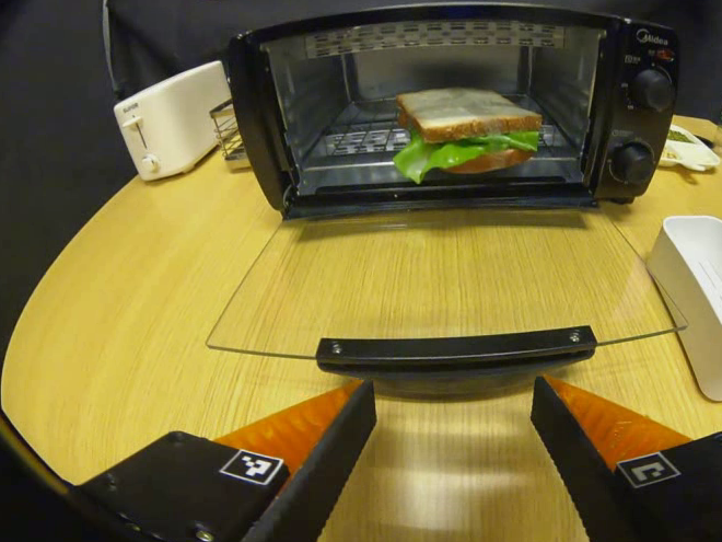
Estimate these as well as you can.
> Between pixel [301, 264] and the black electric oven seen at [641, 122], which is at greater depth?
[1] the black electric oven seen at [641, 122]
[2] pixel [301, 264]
2
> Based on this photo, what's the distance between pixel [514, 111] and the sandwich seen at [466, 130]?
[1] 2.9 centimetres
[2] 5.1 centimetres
2
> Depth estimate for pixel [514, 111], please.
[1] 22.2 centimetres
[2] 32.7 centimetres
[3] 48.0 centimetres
1
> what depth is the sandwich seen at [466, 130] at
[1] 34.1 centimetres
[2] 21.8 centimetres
2
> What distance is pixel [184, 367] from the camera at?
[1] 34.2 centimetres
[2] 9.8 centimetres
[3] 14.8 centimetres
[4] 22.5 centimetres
4
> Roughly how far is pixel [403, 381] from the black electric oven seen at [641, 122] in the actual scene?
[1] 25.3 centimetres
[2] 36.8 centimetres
1
